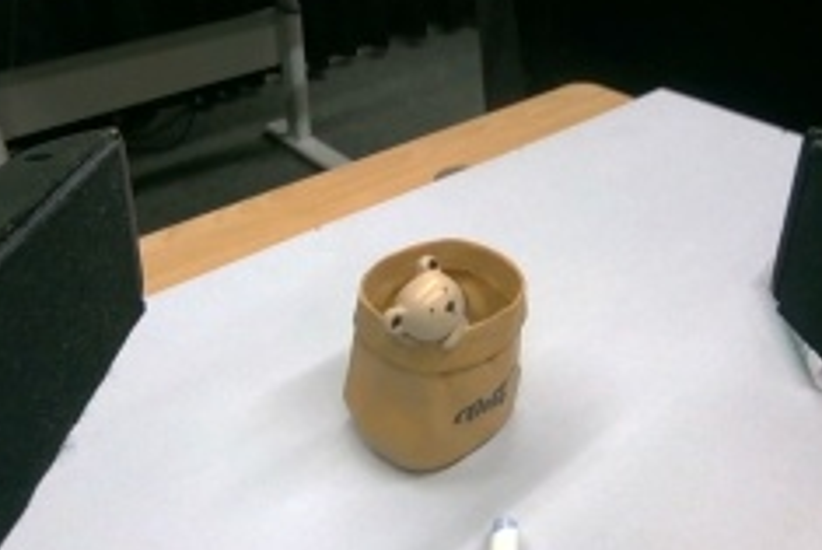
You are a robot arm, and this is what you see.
Planning a pinch grasp on the cup: how wide is it? Answer in a sentence.
=> That'd be about 0.078 m.
Give the depth of the cup relative to the camera. Tell me briefly.
=> Roughly 0.314 m.
